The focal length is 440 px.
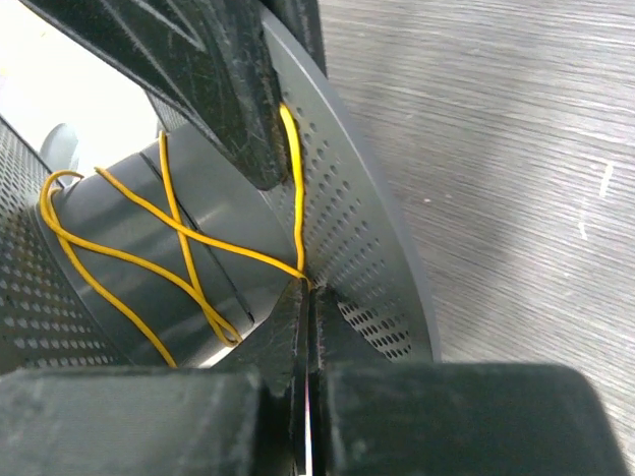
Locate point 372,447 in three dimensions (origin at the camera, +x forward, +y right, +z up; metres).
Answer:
(0.031, 0.004, -0.015)

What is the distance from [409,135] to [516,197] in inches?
2.73

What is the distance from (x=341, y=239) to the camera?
11.7 centimetres

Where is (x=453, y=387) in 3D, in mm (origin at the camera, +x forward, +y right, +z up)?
(34, 11, -12)

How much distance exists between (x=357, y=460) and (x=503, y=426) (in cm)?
1.1

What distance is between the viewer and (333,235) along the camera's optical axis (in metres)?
0.120

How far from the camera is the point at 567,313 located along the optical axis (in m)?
0.208

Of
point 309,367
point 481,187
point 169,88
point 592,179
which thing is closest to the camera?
point 309,367

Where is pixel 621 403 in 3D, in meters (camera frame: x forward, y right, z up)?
(0.194, 0.137, -0.074)

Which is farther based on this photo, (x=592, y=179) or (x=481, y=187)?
(x=481, y=187)

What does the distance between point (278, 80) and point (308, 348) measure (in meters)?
0.058

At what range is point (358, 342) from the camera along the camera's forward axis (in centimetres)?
9.4

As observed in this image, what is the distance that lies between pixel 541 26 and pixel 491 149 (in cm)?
6.8

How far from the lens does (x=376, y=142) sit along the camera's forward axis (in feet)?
0.869

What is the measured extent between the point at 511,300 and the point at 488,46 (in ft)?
0.452

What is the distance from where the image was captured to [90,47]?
10.5 cm

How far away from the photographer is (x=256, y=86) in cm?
9.5

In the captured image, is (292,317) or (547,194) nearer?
(292,317)

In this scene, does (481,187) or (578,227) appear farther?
(481,187)

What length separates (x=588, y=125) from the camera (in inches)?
8.39

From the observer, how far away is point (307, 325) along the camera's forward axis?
0.350 feet

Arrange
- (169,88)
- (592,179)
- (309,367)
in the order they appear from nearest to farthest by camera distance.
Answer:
1. (309,367)
2. (169,88)
3. (592,179)

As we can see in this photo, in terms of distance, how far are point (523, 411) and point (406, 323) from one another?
0.254 feet
